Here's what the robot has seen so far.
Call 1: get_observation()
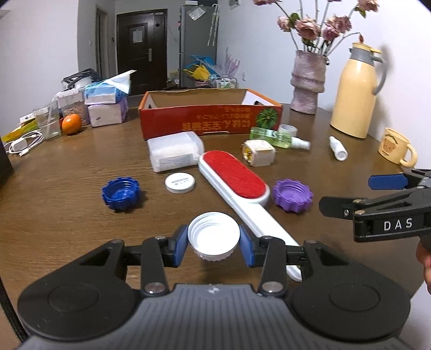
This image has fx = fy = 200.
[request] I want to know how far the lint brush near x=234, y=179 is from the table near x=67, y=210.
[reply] My estimate is 239mm.
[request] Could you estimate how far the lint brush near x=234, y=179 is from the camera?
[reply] Its depth is about 255mm.
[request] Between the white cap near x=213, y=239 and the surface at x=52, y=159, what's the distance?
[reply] ~434mm
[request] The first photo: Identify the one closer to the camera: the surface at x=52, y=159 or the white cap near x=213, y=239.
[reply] The white cap near x=213, y=239 is the nearer one.
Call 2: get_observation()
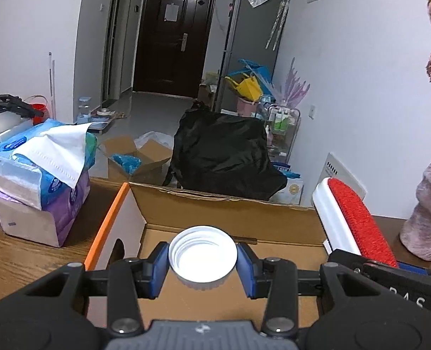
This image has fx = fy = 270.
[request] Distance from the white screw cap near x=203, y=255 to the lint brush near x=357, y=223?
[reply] Estimated: 120mm.
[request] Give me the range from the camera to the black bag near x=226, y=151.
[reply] 1398mm, roughly.
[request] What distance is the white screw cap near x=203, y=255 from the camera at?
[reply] Estimated at 145mm.
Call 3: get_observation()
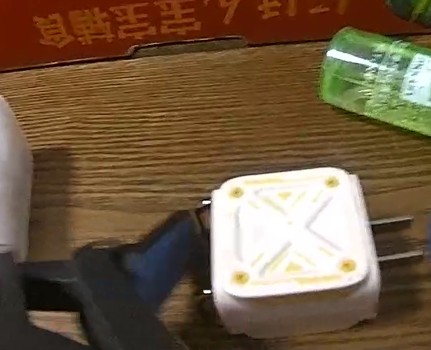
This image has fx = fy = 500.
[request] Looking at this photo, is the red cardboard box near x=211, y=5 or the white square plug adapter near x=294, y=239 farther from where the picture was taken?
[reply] I'd go with the red cardboard box.
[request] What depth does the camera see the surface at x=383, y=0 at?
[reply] Looks like 206mm.
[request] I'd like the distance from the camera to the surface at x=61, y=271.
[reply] Around 98mm.
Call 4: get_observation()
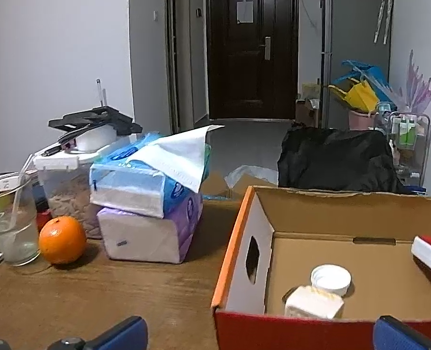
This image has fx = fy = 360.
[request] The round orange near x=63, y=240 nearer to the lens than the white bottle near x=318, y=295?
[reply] no
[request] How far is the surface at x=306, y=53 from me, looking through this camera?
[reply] 4248mm from the camera.
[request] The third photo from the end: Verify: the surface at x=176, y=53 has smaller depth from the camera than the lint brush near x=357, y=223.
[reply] no
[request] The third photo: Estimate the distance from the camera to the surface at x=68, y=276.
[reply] 96mm or so.
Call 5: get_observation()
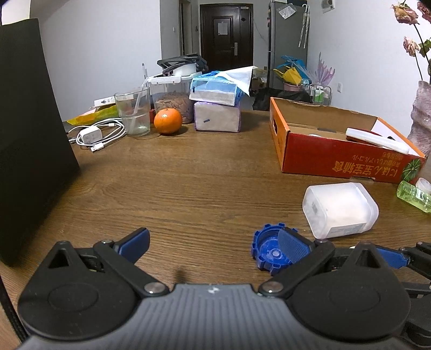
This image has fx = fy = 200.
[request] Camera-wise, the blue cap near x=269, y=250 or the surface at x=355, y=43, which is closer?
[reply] The blue cap near x=269, y=250 is nearer the lens.
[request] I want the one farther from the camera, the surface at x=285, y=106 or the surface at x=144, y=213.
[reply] The surface at x=285, y=106 is the more distant one.
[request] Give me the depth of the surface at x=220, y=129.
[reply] Its depth is about 434mm.
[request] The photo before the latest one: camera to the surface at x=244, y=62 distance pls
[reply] 4439mm, roughly.
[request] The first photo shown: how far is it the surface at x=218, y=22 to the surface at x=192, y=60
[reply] Best guess: 725mm.
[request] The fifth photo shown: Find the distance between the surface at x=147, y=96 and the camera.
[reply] The depth is 410mm.
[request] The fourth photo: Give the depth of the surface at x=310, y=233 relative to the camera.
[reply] Depth: 431mm.
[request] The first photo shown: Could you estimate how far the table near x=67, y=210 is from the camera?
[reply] 229mm, roughly.
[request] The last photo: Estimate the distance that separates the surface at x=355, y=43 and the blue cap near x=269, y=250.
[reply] ~1788mm
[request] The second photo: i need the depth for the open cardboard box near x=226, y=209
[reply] Depth: 347mm.
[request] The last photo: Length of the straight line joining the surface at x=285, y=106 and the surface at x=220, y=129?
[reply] Just about 173mm.
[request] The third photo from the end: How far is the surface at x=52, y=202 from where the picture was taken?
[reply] Depth: 194mm.
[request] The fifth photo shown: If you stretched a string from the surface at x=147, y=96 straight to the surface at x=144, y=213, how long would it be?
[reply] About 293mm.
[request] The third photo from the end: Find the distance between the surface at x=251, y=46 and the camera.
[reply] I'd say 235mm.
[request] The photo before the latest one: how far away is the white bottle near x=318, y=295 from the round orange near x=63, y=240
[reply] My estimate is 300mm.
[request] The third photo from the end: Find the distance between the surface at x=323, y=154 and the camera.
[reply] 186mm.
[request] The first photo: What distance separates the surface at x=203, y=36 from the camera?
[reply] Roughly 2445mm.
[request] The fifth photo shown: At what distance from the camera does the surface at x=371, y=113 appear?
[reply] The depth is 1012mm.
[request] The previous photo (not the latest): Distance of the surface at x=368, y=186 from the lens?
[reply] 1367mm.
